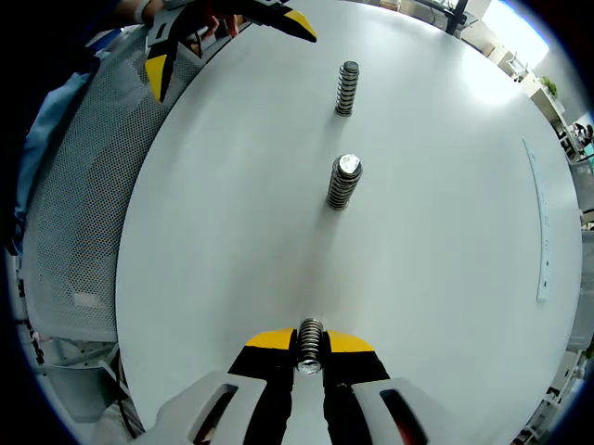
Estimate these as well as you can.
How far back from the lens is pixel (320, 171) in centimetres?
15.6 cm.
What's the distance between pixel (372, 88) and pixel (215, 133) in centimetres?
17.9 cm.
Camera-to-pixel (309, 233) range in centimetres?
15.0 cm.
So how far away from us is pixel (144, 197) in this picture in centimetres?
16.2 cm.
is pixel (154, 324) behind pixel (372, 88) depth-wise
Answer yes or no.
No.
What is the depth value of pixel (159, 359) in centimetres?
13.9 cm.
